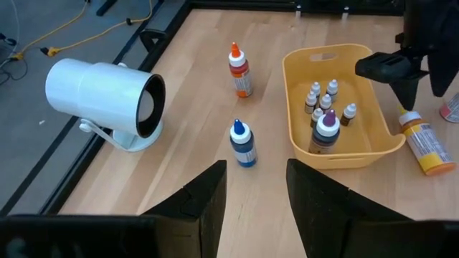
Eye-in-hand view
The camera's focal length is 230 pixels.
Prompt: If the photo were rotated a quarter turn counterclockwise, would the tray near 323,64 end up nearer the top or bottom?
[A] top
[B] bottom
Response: [A]

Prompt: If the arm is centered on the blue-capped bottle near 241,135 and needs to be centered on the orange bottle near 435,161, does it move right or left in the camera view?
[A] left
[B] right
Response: [B]

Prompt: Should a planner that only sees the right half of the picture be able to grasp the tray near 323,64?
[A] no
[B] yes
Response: [B]

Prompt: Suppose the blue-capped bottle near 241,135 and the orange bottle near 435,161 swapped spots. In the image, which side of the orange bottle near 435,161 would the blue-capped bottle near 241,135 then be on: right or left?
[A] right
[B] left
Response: [A]

